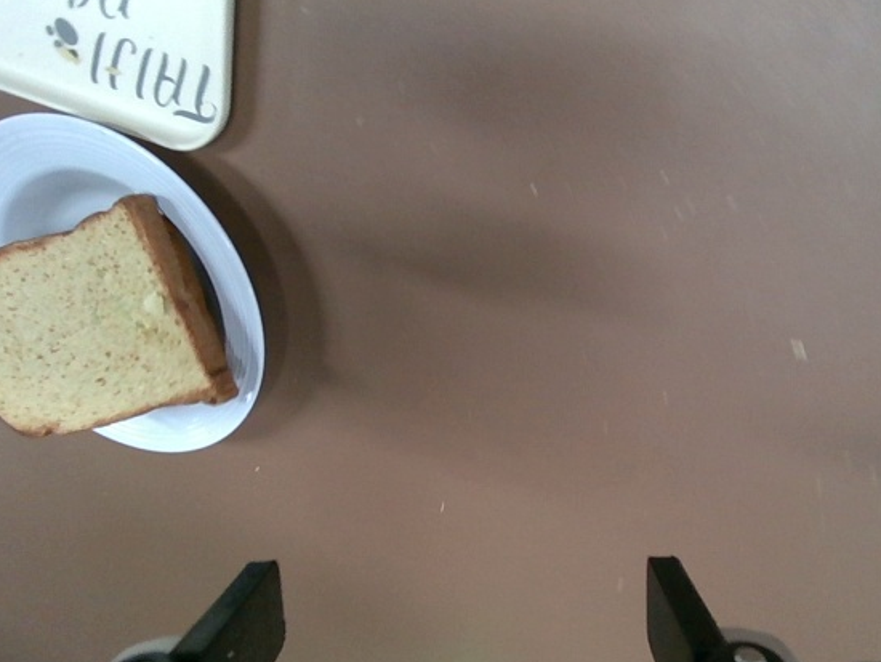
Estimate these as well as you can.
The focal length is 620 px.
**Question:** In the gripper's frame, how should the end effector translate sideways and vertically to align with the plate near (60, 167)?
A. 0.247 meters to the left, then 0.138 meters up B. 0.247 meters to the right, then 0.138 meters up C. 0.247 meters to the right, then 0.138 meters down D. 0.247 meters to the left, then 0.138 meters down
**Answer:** A

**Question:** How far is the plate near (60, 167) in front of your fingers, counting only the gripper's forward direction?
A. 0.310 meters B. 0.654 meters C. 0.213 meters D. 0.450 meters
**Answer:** C

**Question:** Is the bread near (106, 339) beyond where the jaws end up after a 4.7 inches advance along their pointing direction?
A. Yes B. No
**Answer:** A

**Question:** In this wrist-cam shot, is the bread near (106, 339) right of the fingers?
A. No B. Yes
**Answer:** A

